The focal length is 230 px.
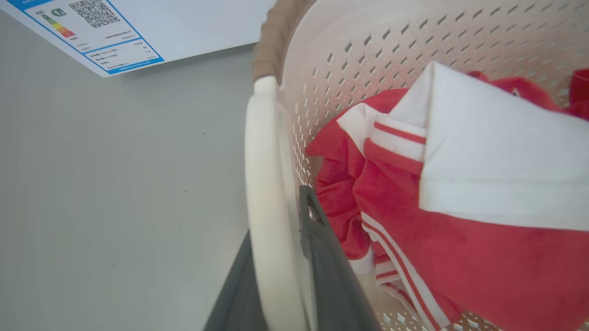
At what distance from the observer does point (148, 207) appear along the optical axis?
258mm

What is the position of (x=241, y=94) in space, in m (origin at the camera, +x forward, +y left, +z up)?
(0.269, 0.060, 0.097)

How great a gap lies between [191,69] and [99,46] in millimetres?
91

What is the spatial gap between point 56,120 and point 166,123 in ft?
0.506

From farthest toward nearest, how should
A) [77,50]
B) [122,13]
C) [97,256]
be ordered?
[97,256] > [77,50] > [122,13]

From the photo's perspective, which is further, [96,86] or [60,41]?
[96,86]

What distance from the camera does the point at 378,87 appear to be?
18.6 cm

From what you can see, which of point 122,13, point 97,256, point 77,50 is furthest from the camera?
point 97,256

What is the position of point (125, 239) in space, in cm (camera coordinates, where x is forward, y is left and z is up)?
(25.4, 19.2, -7.5)

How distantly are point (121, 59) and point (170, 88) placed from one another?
0.055m

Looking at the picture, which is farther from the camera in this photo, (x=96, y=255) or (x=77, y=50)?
(x=96, y=255)

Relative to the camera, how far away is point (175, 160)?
0.263 meters

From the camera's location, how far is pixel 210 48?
9.44 inches

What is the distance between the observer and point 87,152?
0.886 feet

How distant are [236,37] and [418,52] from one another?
0.563 ft

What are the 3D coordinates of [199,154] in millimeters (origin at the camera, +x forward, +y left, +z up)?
(263, 109, 24)

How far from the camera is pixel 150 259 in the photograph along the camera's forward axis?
0.250 metres

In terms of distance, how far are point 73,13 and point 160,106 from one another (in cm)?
11.4

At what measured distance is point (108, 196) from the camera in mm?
261

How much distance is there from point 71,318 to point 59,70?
1.049 ft

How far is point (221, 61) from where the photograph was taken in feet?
0.894

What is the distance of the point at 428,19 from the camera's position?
0.473ft
